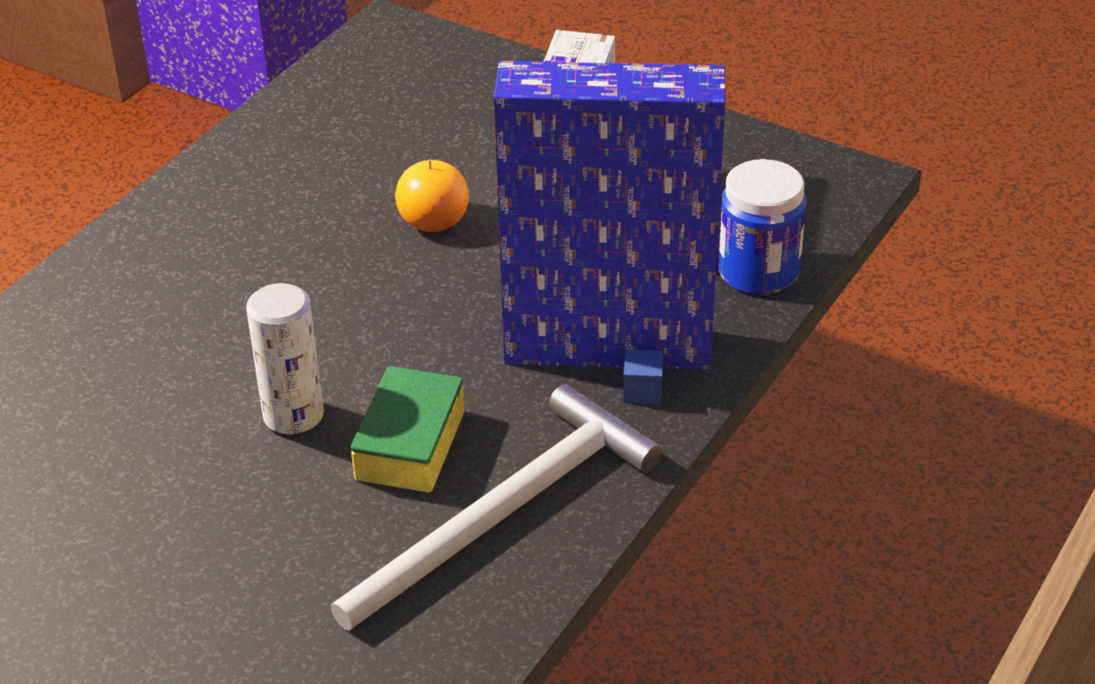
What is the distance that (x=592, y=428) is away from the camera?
1643 millimetres

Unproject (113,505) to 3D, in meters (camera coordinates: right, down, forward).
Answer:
(-0.365, 0.138, 1.618)

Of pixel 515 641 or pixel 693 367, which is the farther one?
pixel 693 367

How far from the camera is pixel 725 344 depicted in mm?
1761

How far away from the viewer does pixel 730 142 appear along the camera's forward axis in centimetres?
200.3

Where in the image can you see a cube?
[642, 376]

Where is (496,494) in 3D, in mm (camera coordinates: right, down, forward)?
(-42, 126, 1586)

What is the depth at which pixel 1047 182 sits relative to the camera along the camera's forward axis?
307.0 cm

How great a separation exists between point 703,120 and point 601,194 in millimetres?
112

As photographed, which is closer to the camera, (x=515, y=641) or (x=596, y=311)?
(x=515, y=641)

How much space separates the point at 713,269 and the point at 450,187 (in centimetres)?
32.0

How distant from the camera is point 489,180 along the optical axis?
1.958m

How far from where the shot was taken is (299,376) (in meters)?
1.635

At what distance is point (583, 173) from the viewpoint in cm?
160.0

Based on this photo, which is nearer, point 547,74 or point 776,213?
point 547,74

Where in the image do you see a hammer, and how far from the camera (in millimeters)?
(503, 500), 1583 millimeters

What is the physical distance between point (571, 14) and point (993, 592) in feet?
4.871

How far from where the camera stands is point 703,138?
157.0 centimetres

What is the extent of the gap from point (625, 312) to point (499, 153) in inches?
7.85
